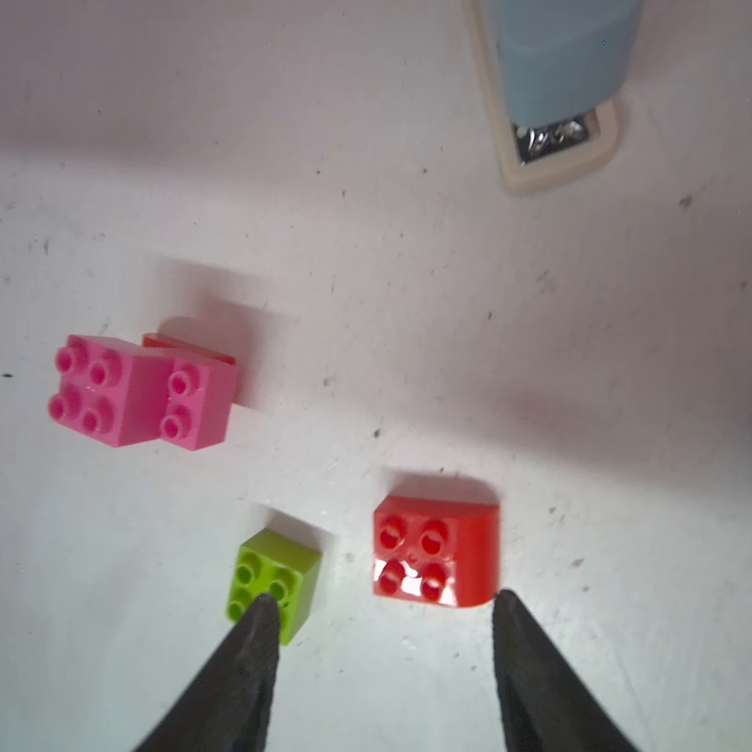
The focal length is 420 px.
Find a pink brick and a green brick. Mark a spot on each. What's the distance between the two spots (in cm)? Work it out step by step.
Pink brick: at (109, 400), depth ≈ 15.6 cm
Green brick: at (277, 568), depth ≈ 17.7 cm
Difference across the image ≈ 8.7 cm
Depth difference = 17.7 - 15.6 = 2.1 cm
Total distance = sqrt(difference across the image^2 + depth difference^2) = sqrt(8.7^2 + 2.1^2) = 8.9 cm
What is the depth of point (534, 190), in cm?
16.2
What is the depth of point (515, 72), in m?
0.111
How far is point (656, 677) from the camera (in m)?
0.158
